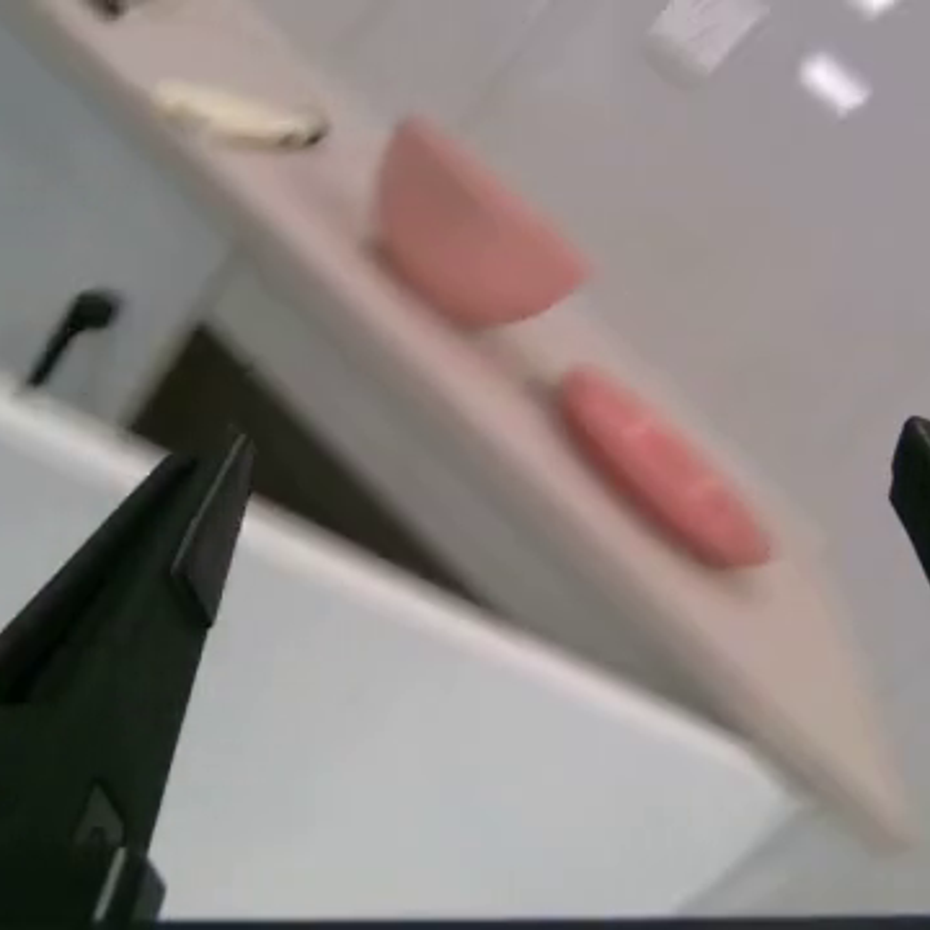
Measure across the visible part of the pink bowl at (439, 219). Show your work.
Physical size ≈ 12.0 cm
Edge pixels: (383, 171), (541, 308)
Apparent size = sqrt((541 - 383)^2 + (308 - 171)^2) = 209 px
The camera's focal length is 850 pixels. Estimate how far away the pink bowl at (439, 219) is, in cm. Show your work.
Distance from the camera = focal length * physical size / apparent size = 850 * 12.0 / 209 = 48.8 cm
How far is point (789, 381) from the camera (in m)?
0.931
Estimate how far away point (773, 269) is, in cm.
92.0
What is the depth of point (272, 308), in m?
0.431
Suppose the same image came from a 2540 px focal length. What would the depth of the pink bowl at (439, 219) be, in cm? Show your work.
Distance from the camera = focal length * physical size / apparent size = 2540 * 12.0 / 209 = 145.8 cm
